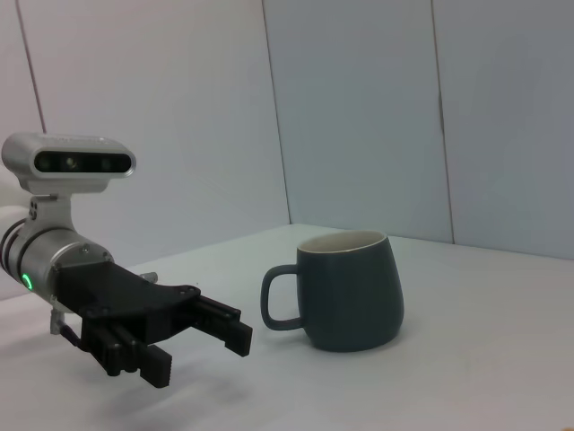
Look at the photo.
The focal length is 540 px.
I'd like the distance from the camera to the cup at pixel <350, 294>.
Somewhere near 18.3 in.

Tell me how wide the cup at pixel <350, 294> is.
I'd say 5.2 in.

